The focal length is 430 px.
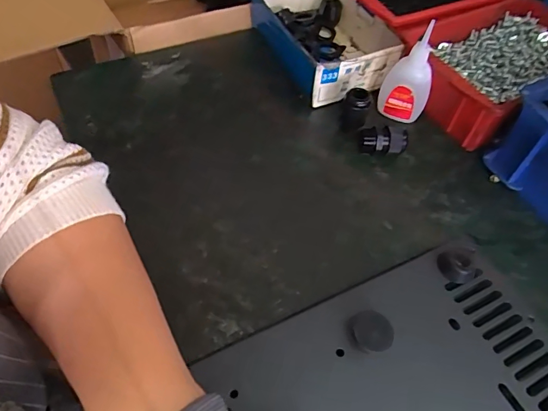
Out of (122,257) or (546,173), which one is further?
(546,173)

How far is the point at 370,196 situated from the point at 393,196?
0.84 inches

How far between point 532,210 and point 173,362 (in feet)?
1.076

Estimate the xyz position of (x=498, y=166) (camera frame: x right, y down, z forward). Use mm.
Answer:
(204, -35, 391)

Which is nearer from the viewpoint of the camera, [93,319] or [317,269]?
[93,319]

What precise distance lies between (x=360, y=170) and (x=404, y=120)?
91 millimetres

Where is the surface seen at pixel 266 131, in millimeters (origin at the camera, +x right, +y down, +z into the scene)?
(-8, -72, 417)

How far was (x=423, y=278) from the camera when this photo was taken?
0.319 m

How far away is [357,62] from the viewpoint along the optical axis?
0.416m

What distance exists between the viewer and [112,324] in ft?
0.755

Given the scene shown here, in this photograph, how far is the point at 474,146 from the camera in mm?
415

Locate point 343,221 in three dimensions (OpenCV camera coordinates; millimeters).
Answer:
(58, 13, 358)

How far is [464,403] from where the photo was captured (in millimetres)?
270

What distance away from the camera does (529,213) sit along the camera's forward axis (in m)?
0.378

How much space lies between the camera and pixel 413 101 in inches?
16.43

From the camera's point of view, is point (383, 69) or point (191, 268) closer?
point (191, 268)

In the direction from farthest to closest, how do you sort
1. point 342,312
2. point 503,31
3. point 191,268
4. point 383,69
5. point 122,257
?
point 503,31 > point 383,69 > point 191,268 > point 342,312 > point 122,257

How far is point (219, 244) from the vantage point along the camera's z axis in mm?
343

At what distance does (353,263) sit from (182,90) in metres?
0.246

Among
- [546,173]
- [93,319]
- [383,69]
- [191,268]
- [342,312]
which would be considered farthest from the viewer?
[383,69]

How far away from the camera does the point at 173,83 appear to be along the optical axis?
17.36 inches

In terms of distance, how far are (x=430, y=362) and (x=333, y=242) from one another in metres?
0.112

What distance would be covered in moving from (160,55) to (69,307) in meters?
0.320
